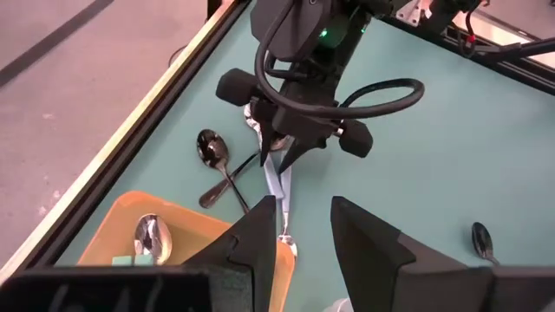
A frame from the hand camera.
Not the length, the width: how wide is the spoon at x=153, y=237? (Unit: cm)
4.3cm
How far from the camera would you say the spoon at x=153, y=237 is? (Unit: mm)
301mm
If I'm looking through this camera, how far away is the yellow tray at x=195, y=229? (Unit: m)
0.312m
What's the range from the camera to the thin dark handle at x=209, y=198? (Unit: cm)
35.5cm
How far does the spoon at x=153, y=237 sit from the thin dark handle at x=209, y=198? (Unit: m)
0.079m
